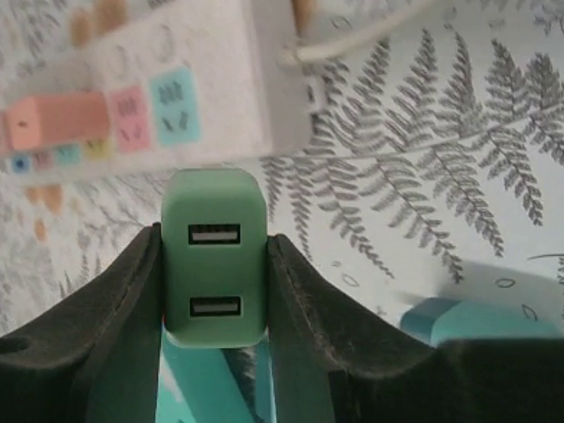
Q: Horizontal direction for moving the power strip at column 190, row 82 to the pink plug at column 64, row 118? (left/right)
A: Left
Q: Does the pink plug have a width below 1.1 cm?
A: No
